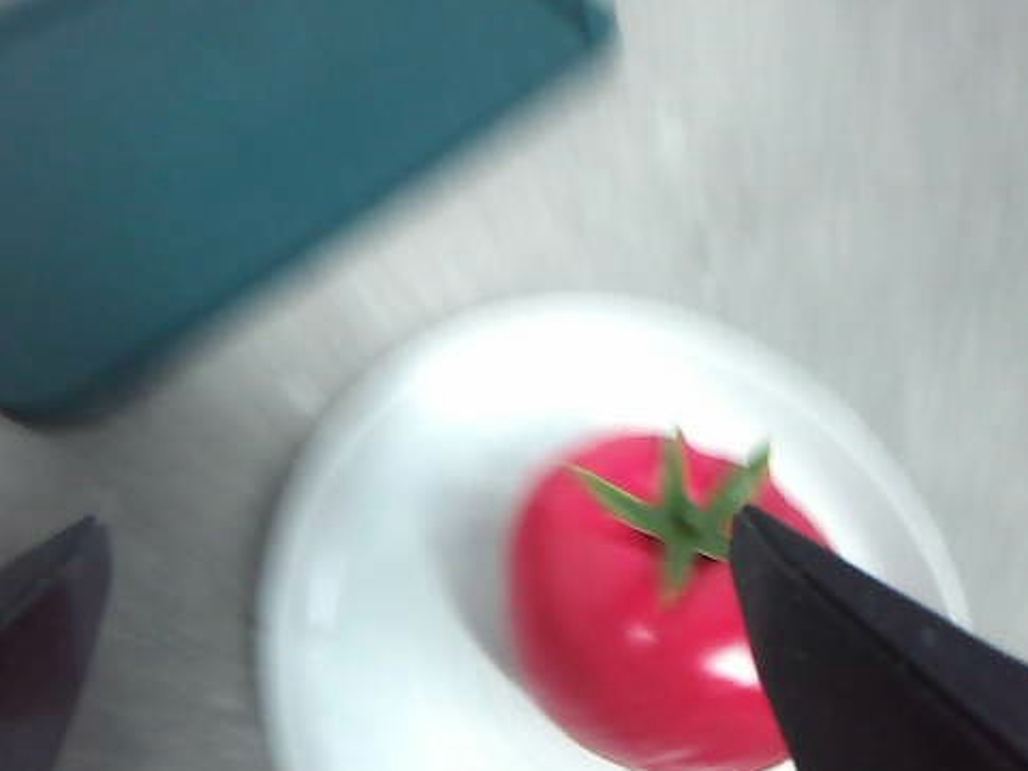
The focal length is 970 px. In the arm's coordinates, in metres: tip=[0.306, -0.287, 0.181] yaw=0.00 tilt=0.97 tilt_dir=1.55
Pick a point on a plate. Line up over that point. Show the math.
Plate: pixel (400, 712)
Spot straight below the gripper: (411, 766)
Offset right in the image ≈ -0.003 m
Offset up in the image ≈ 0.013 m
Image right, in the arm's axes = (cos(yaw), sin(yaw)) = (cos(0.00), sin(0.00)) = (1.000, 0.000)
Image up, in the arm's axes = (-sin(yaw), cos(yaw)) = (0.000, 1.000)
Move = offset right × image right + offset up × image up = -0.003 × (1.000, 0.000) + 0.013 × (0.000, 1.000) = (-0.003, 0.013) m
Goal = tip + move = (0.306, -0.287) + (-0.003, 0.013) = (0.303, -0.274) m
Length of the move = √((-0.003)² + 0.013²) = 0.013 m
Lined up before the move (within 0.02 m)? 0.013 < 0.02, so yes
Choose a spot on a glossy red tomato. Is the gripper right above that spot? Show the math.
Glossy red tomato: pixel (637, 663)
Spot straight below the gripper: (411, 766)
Offset right in the image ≈ 0.048 m
Offset up in the image ≈ 0.012 m
Image right, in the arm's axes = (cos(yaw), sin(yaw)) = (cos(0.00), sin(0.00)) = (1.000, 0.000)
Image up, in the arm's axes = (-sin(yaw), cos(yaw)) = (0.000, 1.000)
Move = offset right × image right + offset up × image up = 0.048 × (1.000, 0.000) + 0.012 × (0.000, 1.000) = (0.048, 0.012) m
Goal = tip + move = (0.306, -0.287) + (0.048, 0.012) = (0.354, -0.275) m
Length of the move = √(0.048² + 0.012²) = 0.049 m
Lined up (within 0.02 m)? 0.049 ≥ 0.02, so no
